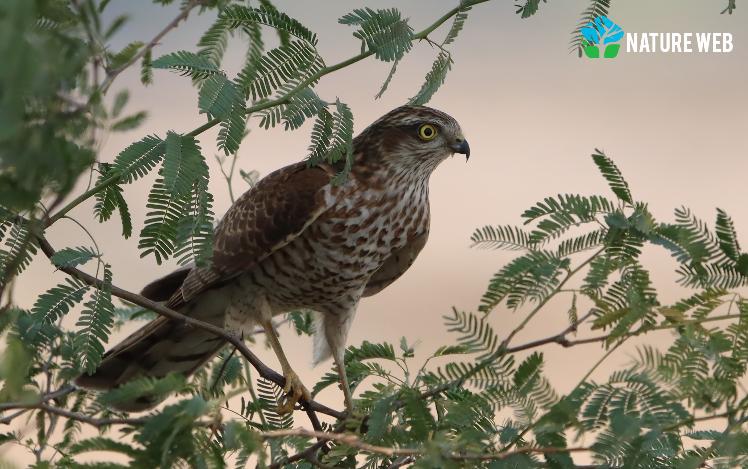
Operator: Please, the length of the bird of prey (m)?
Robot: 0.379
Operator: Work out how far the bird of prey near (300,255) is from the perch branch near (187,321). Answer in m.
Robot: 0.193
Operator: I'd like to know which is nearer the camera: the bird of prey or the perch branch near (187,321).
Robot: perch branch
